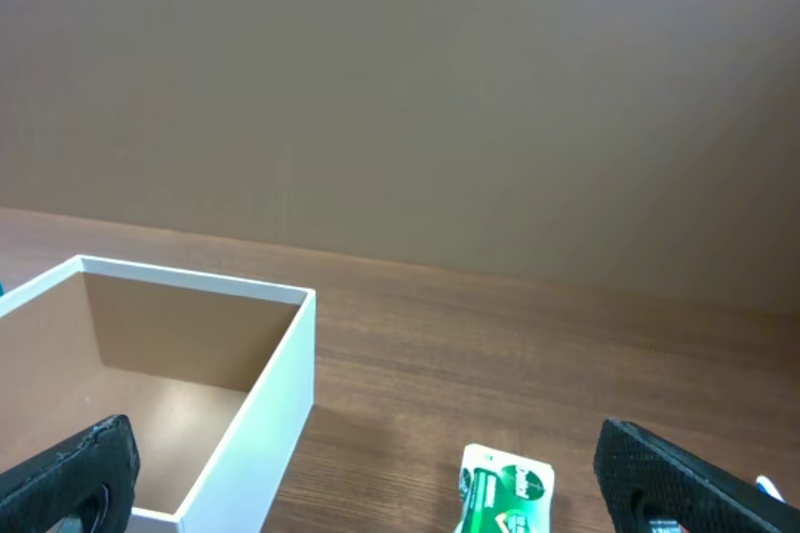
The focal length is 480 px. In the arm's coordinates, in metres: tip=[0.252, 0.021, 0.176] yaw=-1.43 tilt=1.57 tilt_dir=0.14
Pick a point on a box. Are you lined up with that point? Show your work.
Box: at (171, 347)
Spot straight below the gripper: below the image
Gap right in the image ≈ -0.154 m
Gap up in the image ≈ 0.243 m
Image right, in the arm's axes = (cos(yaw), sin(yaw)) = (cos(-1.43), sin(-1.43)) = (0.140, -0.990)
Image up, in the arm's axes = (-sin(yaw), cos(yaw)) = (0.990, 0.140)
Move = gap right × image right + gap up × image up = -0.154 × (0.140, -0.990) + 0.243 × (0.990, 0.140) = (0.219, 0.186) m
Goal = tip + move = (0.252, 0.021) + (0.219, 0.186) = (0.471, 0.207) m
Length of the move = √(0.219² + 0.186²) = 0.287 m
Lined up (within 0.02 m)? 0.287 ≥ 0.02, so no
